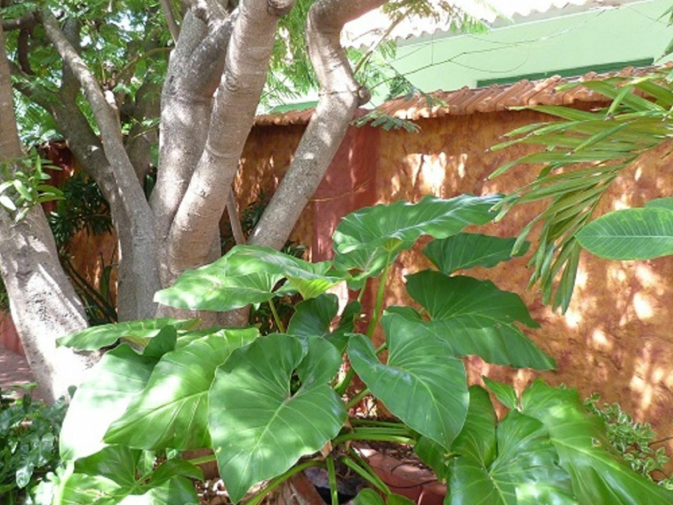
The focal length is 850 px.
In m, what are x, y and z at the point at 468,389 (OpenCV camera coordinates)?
(0.43, 0.45, 2.85)

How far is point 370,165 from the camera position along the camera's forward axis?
488 cm

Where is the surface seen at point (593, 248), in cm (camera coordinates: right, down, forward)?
(58, -1, 200)

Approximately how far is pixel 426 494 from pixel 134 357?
1.62 m

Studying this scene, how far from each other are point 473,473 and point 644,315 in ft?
4.59

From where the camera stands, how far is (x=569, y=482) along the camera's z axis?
2619 millimetres

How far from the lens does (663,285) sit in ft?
11.9

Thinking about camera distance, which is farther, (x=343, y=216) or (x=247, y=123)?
(x=343, y=216)

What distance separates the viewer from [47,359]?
4.19 metres

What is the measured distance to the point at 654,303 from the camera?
365cm

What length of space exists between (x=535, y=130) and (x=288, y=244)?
8.00 feet

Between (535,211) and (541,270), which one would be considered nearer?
(541,270)

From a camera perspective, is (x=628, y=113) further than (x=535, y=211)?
No

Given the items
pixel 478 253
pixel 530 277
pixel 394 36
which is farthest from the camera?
pixel 394 36

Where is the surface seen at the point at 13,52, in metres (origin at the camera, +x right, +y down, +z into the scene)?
(-2.46, -1.53, 6.32)

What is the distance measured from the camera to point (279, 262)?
3.03 m

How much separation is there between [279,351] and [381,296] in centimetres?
72

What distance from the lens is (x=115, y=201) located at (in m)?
5.08

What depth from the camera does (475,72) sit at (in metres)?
8.26

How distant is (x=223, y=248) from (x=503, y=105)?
2.33 metres

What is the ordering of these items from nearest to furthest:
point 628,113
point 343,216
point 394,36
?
point 628,113, point 343,216, point 394,36

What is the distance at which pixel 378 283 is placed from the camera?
4953 millimetres

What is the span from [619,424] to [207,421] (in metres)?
1.74
